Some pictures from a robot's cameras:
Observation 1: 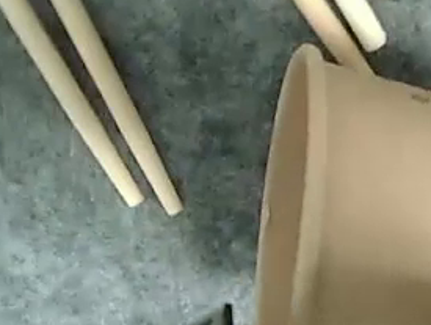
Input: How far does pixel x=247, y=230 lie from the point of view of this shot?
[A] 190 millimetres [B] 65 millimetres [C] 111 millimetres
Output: [A]
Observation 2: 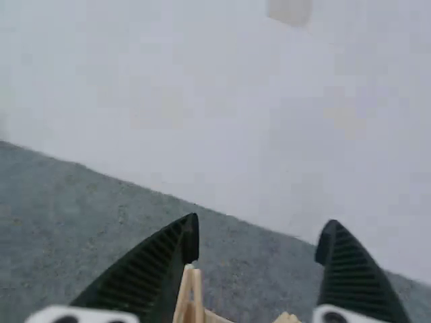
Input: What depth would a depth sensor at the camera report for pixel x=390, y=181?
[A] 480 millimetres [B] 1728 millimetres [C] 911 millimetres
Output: [A]
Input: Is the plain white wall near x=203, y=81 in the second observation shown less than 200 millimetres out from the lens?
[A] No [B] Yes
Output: [A]
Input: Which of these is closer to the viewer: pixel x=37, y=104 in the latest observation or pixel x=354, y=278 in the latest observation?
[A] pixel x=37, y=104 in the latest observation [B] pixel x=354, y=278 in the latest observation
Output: [B]
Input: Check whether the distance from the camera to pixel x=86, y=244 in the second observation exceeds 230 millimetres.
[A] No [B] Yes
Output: [B]
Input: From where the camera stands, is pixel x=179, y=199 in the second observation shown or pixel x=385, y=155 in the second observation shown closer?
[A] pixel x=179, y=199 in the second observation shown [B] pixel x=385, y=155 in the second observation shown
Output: [B]
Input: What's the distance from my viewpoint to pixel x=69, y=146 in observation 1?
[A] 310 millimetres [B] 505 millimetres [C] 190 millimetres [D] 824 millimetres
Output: [C]
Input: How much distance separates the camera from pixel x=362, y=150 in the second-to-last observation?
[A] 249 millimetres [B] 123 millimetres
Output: [B]
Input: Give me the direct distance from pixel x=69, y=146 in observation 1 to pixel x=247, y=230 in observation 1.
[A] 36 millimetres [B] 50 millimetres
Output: [B]
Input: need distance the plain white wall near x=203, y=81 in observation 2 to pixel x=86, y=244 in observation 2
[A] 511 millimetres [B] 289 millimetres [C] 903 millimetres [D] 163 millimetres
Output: [B]
